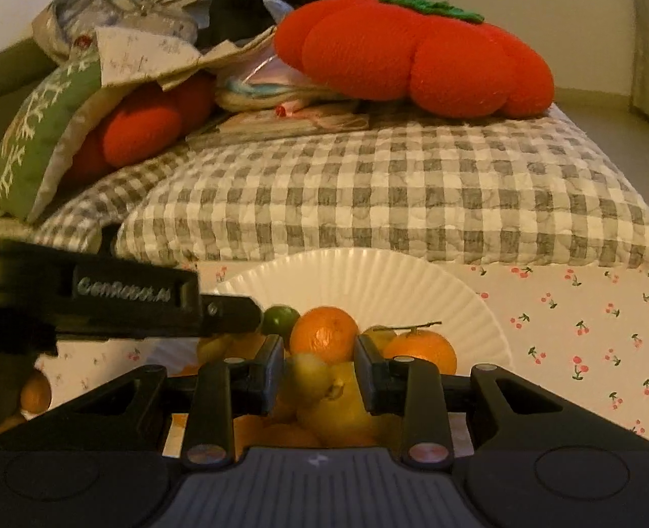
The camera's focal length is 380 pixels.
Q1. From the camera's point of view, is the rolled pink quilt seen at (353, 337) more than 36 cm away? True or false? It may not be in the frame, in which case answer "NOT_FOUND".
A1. NOT_FOUND

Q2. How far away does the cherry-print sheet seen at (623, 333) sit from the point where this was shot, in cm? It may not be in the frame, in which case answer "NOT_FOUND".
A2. About 19.8 cm.

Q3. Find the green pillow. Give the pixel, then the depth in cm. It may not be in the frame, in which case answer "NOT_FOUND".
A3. (36, 140), 36.8 cm

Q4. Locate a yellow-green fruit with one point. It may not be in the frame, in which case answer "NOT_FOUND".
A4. (312, 371)

